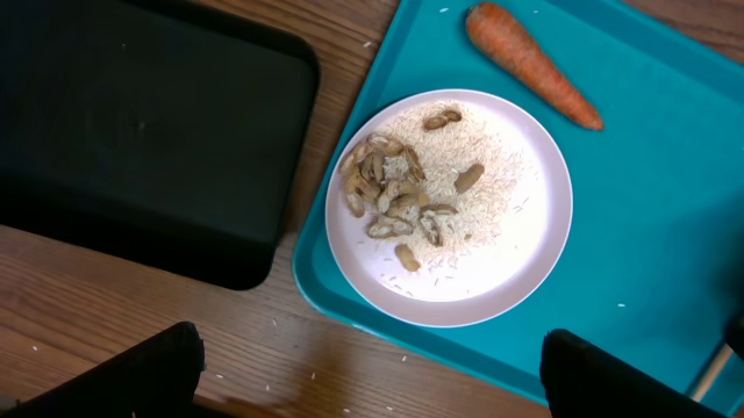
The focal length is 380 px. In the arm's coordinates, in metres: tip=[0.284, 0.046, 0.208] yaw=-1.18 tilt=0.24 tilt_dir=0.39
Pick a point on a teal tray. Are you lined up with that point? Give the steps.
Teal tray: pixel (652, 260)
Going straight down, the gripper lands at: (371, 199)
Error right in the picture ~ 0.235 m
Error up in the picture ~ -0.052 m
Picture right, in the arm's axes = (cos(yaw), sin(yaw)) = (cos(-1.18), sin(-1.18)) = (0.381, -0.925)
Picture up, in the arm's axes = (-sin(yaw), cos(yaw)) = (0.925, 0.381)
Move = error right * picture right + error up * picture up = 0.235 * (0.381, -0.925) + (-0.052) * (0.925, 0.381) = (0.041, -0.237) m
New position = tip + move = (0.284, 0.046) + (0.041, -0.237) = (0.325, -0.191) m
Distance to move = sqrt(0.041**2 + (-0.237)**2) = 0.241 m
Lined up (within 0.02 m)? 0.241 >= 0.02, so no
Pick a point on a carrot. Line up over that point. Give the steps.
Carrot: pixel (502, 40)
Going straight down, the gripper lands at: (371, 199)
Error right in the picture ~ 0.085 m
Error up in the picture ~ 0.111 m
Picture right, in the arm's axes = (cos(yaw), sin(yaw)) = (cos(-1.18), sin(-1.18)) = (0.381, -0.925)
Picture up, in the arm's axes = (-sin(yaw), cos(yaw)) = (0.925, 0.381)
Move = error right * picture right + error up * picture up = 0.085 * (0.381, -0.925) + 0.111 * (0.925, 0.381) = (0.135, -0.036) m
New position = tip + move = (0.284, 0.046) + (0.135, -0.036) = (0.419, 0.010) m
Distance to move = sqrt(0.135**2 + (-0.036)**2) = 0.140 m
Already lined up (within 0.02 m)? 0.140 >= 0.02, so no
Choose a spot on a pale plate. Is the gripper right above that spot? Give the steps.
Pale plate: pixel (477, 301)
Going straight down, the gripper lands at: (371, 199)
Error right in the picture ~ 0.088 m
Error up in the picture ~ -0.087 m
Picture right, in the arm's axes = (cos(yaw), sin(yaw)) = (cos(-1.18), sin(-1.18)) = (0.381, -0.925)
Picture up, in the arm's axes = (-sin(yaw), cos(yaw)) = (0.925, 0.381)
Move = error right * picture right + error up * picture up = 0.088 * (0.381, -0.925) + (-0.087) * (0.925, 0.381) = (-0.047, -0.115) m
New position = tip + move = (0.284, 0.046) + (-0.047, -0.115) = (0.237, -0.069) m
Distance to move = sqrt((-0.047)**2 + (-0.115)**2) = 0.124 m
Lined up (within 0.02 m)? 0.124 >= 0.02, so no
